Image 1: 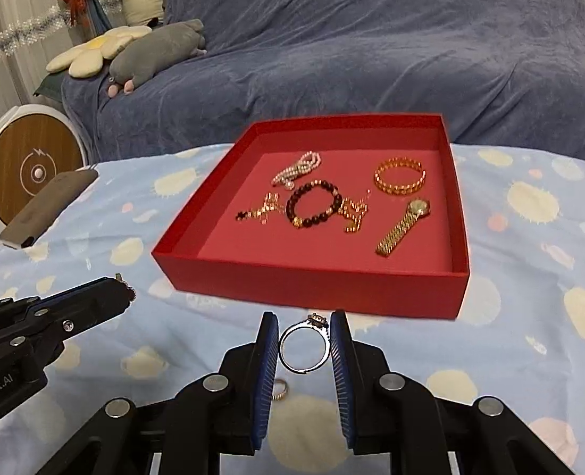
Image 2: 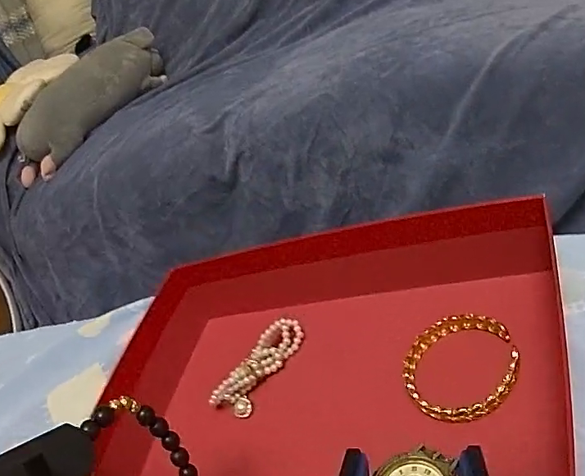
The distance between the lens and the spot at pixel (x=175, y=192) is 88.5 cm.
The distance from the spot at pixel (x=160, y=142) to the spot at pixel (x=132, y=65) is 46.0 cm.
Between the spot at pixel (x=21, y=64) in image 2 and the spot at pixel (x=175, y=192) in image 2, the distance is 119.0 cm.
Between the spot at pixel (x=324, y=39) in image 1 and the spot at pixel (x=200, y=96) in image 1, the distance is 46.2 cm.
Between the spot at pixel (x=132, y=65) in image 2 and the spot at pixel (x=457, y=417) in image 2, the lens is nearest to the spot at pixel (x=457, y=417) in image 2.
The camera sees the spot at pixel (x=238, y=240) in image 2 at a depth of 87.7 cm.
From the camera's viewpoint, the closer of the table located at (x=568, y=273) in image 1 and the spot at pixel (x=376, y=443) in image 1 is the spot at pixel (x=376, y=443) in image 1.
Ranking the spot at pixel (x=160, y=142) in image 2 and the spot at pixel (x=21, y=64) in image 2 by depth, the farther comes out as the spot at pixel (x=21, y=64) in image 2.
